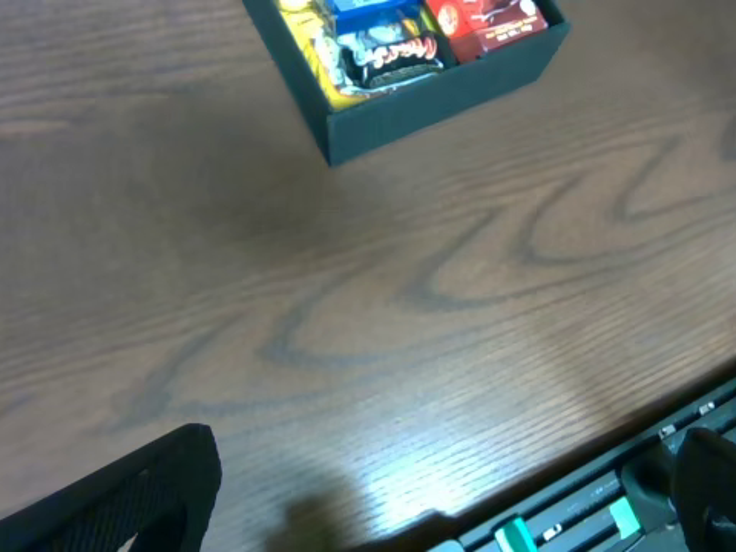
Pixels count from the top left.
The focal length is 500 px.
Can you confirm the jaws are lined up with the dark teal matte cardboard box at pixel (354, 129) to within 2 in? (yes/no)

No

